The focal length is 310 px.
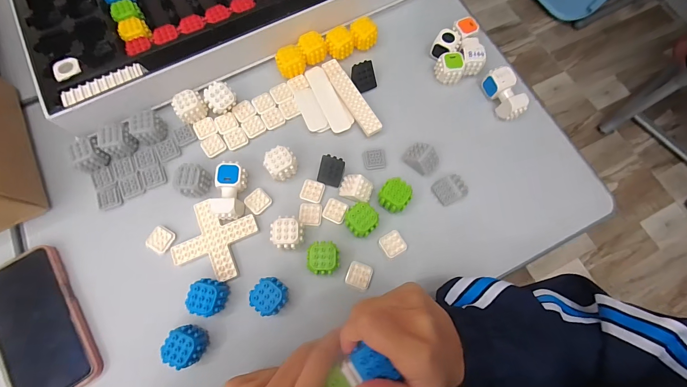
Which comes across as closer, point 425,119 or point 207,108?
point 207,108

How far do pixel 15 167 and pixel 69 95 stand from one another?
0.338ft

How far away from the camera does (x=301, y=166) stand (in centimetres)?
40.8

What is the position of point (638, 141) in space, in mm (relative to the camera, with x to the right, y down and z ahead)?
(1069, -188, 1111)

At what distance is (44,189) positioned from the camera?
39.1 centimetres

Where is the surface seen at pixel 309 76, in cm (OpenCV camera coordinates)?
(-4.9, -16.7, 44.0)

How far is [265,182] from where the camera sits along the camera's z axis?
39.9 centimetres

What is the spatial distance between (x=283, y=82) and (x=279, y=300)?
11.57 inches

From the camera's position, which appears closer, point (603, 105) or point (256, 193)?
point (256, 193)

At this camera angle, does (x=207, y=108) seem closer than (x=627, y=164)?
Yes

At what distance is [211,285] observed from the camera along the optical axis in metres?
0.335

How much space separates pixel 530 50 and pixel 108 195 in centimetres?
142.9

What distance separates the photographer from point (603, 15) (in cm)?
135.8

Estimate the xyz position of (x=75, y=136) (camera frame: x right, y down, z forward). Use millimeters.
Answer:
(-352, -74, 403)

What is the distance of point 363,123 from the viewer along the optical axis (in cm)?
41.2

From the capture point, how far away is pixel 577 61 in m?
1.194

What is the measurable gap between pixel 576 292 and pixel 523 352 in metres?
0.130

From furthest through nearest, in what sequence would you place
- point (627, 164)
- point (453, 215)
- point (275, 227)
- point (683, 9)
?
point (683, 9) → point (627, 164) → point (453, 215) → point (275, 227)

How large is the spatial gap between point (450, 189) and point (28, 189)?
19.94 inches

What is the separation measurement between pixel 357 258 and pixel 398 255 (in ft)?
0.163

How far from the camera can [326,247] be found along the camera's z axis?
34.6cm

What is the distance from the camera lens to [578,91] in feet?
3.890

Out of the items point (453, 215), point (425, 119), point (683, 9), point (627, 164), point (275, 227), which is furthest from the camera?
point (683, 9)
